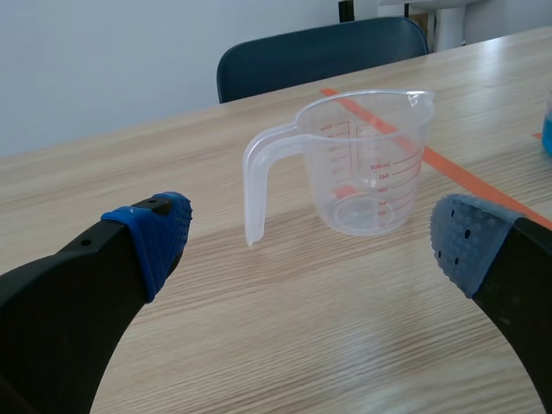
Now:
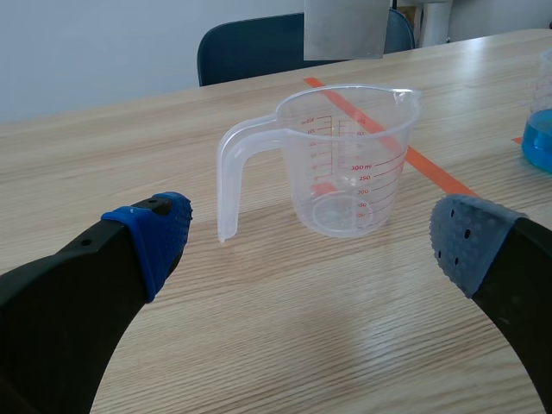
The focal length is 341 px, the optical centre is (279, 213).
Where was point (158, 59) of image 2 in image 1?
[180, 80]
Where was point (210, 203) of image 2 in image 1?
[236, 210]
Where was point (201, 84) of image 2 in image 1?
[221, 101]
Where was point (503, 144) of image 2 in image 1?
[523, 140]
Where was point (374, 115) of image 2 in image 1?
[390, 117]
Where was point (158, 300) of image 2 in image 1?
[192, 301]
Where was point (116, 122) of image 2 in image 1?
[144, 141]
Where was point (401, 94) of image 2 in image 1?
[415, 96]
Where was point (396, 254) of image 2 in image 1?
[419, 250]
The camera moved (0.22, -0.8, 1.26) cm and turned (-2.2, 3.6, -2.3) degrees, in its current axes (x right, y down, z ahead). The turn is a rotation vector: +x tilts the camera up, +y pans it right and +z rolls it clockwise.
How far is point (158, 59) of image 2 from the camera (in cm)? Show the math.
Match in image 1: (180, 80)
Lens distortion: small
Without the rotation = (180, 80) rotated by (2.2, -3.6, 2.3) degrees = (160, 57)
Disparity in x = 160 - 158 = 2 px, too small to triangulate
Estimated depth ≈ 86.0 cm
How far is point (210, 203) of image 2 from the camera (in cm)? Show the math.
Match in image 1: (236, 210)
Lens distortion: small
Without the rotation = (236, 210) rotated by (2.2, -3.6, 2.3) degrees = (214, 195)
Disparity in y = 195 - 203 = -8 px, too small to triangulate
Estimated depth ≈ 30.5 cm
